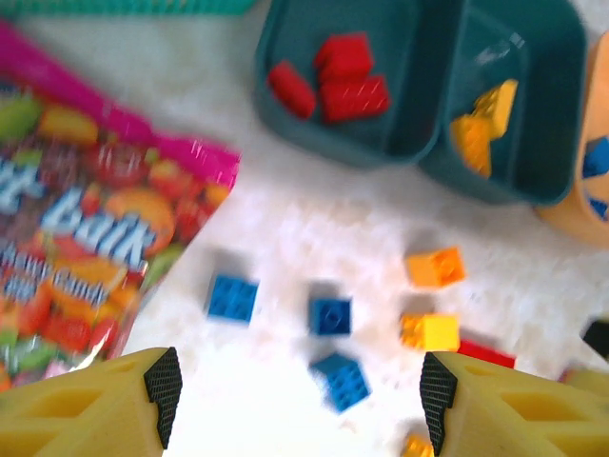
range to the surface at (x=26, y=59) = 10.2 inches.
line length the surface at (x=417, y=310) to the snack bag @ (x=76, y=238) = 11.7 inches.
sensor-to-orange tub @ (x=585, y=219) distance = 14.8 inches.
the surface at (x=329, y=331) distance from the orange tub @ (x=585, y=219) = 11.4 inches.
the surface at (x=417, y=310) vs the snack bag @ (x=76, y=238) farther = The surface at (x=417, y=310).
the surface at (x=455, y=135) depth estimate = 15.2 inches.
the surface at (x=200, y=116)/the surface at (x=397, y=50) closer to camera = The surface at (x=200, y=116).
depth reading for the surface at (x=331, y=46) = 13.0 inches.
